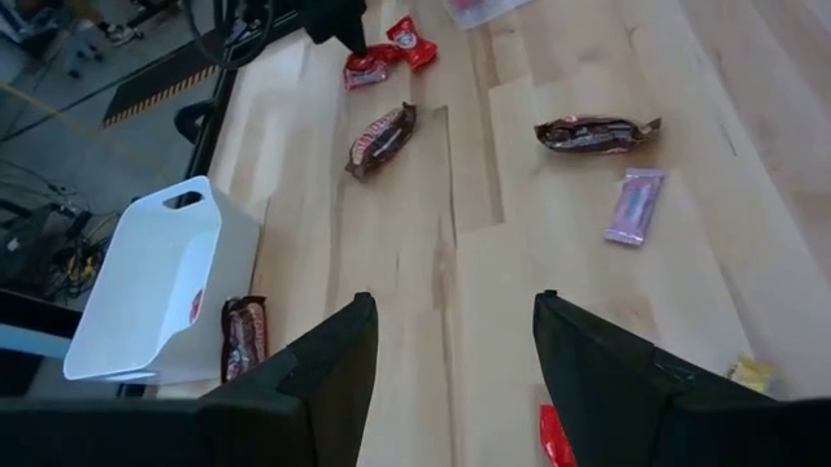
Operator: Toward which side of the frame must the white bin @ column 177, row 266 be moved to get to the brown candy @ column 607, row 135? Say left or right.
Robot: right
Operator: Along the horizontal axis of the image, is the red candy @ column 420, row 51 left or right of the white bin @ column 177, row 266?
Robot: right
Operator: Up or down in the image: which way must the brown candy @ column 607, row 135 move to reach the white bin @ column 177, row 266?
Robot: down
